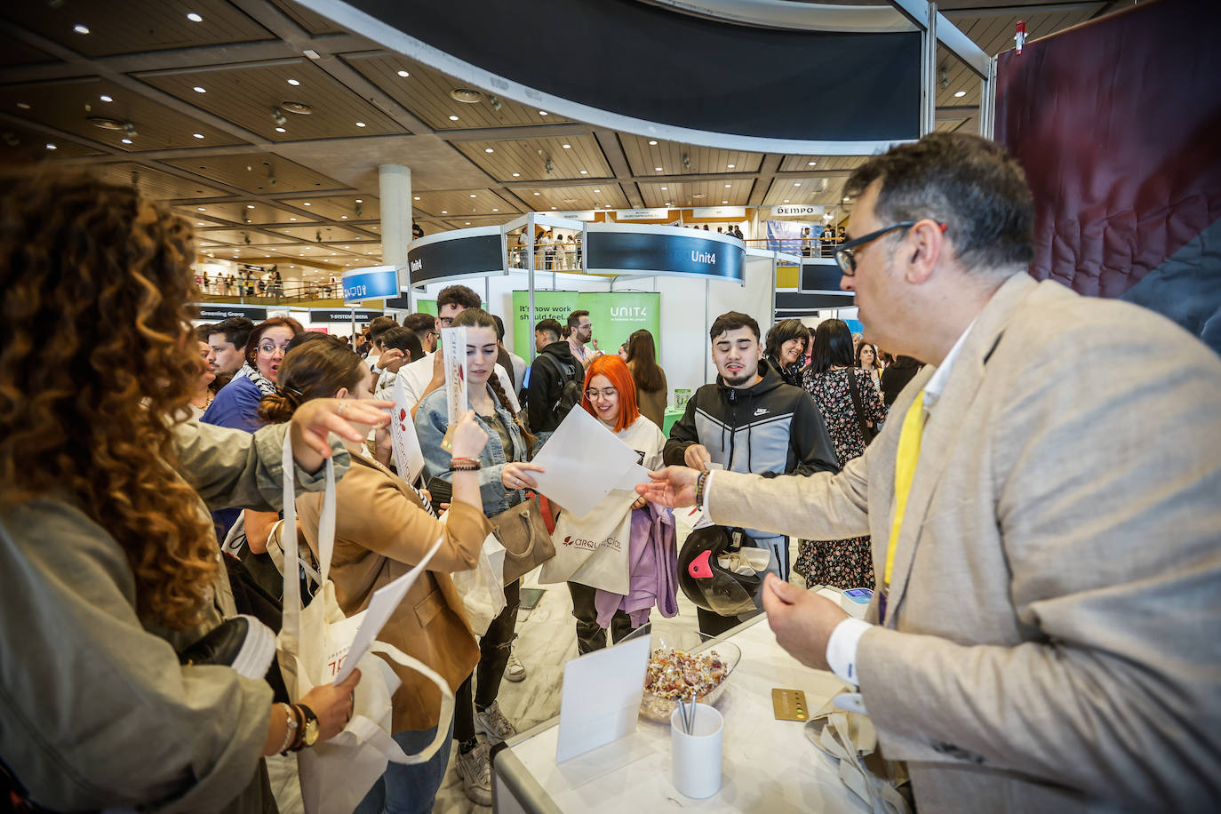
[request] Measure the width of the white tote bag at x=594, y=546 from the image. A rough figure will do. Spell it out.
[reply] one foot
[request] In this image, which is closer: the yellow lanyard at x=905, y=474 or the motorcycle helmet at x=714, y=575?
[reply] the yellow lanyard
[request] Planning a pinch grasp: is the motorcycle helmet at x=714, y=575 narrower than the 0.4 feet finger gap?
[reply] no
